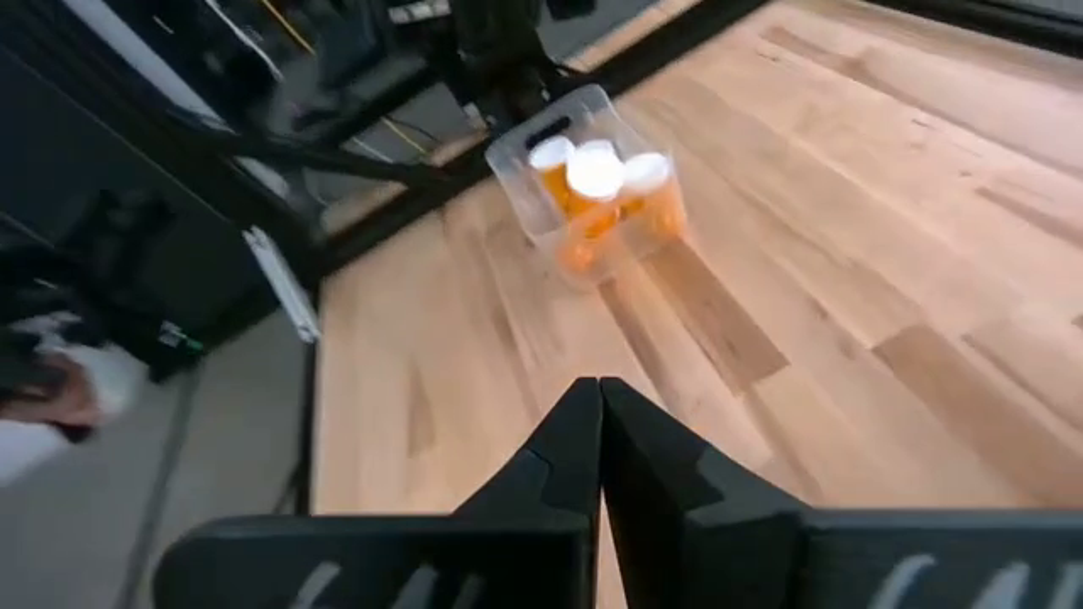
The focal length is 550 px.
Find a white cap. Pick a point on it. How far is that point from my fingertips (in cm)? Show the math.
Where the fingertips would meet: pixel (606, 397), depth ≈ 10.9 cm
White cap: pixel (550, 153), depth ≈ 54.6 cm
Ahead = object depth − fingertip depth = 54.6 − 10.9 = 43.7 cm
Right of the fingertips ≈ -1.3 cm
Down from the fingertips ≈ -16.8 cm
Total distance = √(ahead² + right² + down²) = √(43.7² + (-1.3)² + (-16.8)²) = 46.8 cm
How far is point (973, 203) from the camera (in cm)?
38.5
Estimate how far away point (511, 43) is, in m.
0.62
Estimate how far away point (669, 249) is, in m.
0.49
